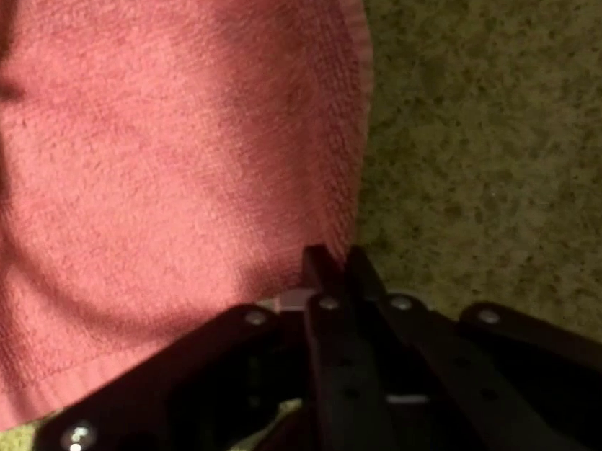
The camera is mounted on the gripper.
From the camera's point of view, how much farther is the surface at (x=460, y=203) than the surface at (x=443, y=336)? 7.7 cm.
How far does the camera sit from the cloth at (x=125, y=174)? About 17.3 cm from the camera.
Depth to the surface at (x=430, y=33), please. I'd estimate 18.5 cm.
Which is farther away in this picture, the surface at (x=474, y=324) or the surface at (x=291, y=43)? The surface at (x=291, y=43).
